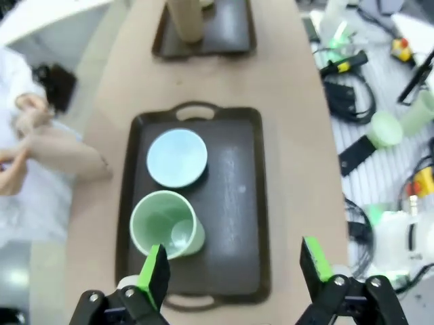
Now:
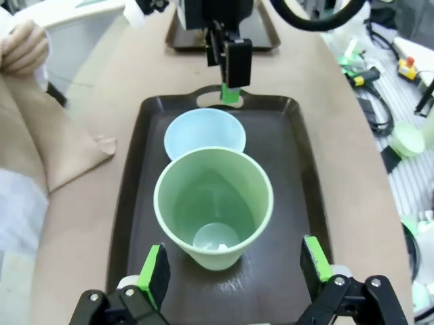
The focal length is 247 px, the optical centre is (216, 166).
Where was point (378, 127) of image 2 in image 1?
[357, 116]
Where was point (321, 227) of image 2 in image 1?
[264, 224]
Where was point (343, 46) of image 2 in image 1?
[332, 28]
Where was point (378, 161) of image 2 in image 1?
[333, 164]
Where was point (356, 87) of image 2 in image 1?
[340, 73]
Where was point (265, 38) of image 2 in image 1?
[244, 36]
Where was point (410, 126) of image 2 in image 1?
[389, 116]
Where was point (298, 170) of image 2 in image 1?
[255, 175]
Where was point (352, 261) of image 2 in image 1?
[293, 251]
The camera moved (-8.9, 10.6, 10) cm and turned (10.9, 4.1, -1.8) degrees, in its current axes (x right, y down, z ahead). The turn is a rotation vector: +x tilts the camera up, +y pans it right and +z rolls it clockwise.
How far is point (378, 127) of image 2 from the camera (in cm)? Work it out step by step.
Same point in image 1: (357, 116)
Lens distortion: too large to triangulate
Depth ≈ 62.5 cm
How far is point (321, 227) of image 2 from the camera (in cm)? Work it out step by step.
Same point in image 1: (264, 224)
Lens distortion: too large to triangulate
Depth ≈ 31.3 cm
